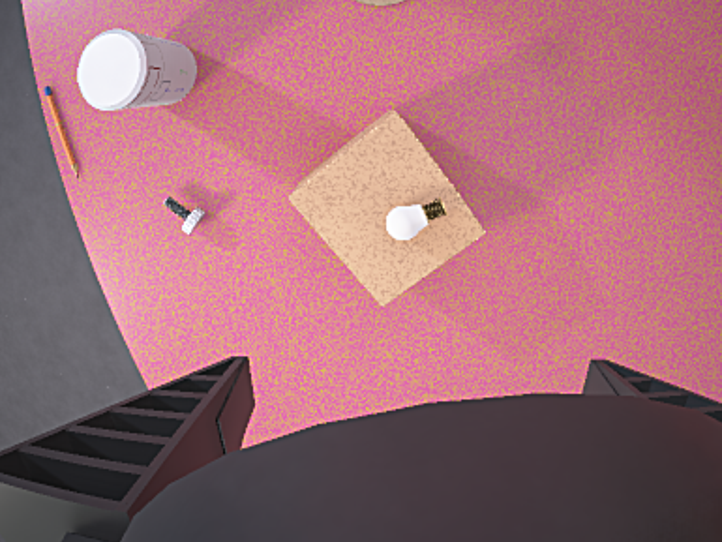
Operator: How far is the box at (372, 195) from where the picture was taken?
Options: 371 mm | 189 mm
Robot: 371 mm
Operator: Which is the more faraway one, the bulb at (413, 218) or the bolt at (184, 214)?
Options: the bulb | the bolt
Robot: the bolt
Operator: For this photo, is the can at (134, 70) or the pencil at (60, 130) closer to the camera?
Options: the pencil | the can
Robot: the can
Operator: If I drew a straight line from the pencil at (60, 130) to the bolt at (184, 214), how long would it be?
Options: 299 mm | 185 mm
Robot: 185 mm
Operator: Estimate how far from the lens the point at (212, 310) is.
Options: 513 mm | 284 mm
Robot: 513 mm
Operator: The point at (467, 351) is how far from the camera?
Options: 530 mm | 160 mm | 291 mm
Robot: 530 mm
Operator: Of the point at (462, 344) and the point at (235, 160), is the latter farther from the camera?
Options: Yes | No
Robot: No
